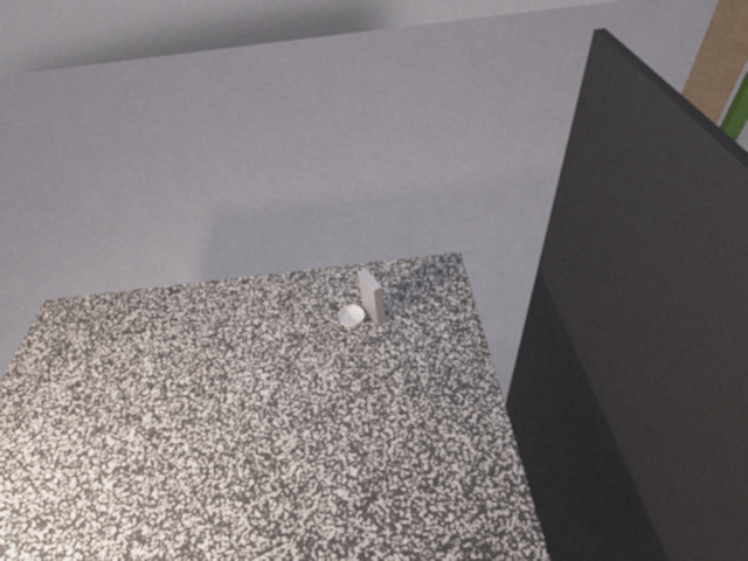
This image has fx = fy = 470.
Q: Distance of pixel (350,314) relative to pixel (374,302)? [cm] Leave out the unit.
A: 11.2
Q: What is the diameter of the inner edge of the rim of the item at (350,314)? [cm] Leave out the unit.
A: 5.7
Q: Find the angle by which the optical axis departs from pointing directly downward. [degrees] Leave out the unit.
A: 43
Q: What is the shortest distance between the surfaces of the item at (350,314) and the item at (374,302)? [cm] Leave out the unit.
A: 0.9
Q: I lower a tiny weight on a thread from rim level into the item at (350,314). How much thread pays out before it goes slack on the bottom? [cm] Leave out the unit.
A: 1.5
